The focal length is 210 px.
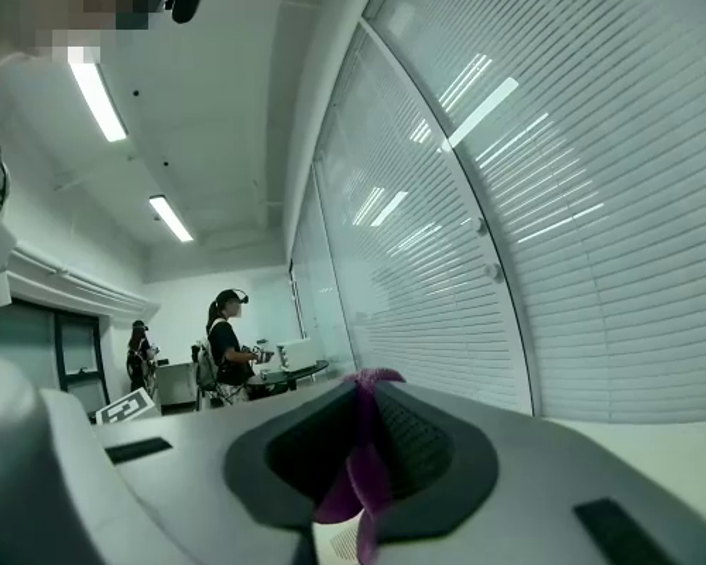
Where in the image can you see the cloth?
[363,466]

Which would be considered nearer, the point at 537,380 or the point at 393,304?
the point at 537,380

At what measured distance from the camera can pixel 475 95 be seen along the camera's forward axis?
34.7 centimetres

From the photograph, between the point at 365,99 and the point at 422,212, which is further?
the point at 365,99

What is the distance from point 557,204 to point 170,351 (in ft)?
17.075

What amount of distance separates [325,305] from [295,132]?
77.86 inches

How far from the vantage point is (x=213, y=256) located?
407.8 centimetres

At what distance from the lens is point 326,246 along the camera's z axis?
5.036 ft

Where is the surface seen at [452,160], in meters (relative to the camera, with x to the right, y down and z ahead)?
(0.239, -0.295, 0.439)

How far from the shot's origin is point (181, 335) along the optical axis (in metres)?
3.518

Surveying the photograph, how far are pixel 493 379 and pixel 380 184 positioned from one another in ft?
2.486

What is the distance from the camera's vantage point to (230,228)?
4.226 m

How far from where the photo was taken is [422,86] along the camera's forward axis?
0.474m

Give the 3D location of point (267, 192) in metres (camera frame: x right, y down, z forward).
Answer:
(-1.516, -1.564, 3.452)

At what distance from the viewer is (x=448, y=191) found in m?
0.490

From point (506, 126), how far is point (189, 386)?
5037 mm

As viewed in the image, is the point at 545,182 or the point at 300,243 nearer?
the point at 545,182

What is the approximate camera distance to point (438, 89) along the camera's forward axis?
17.00 inches
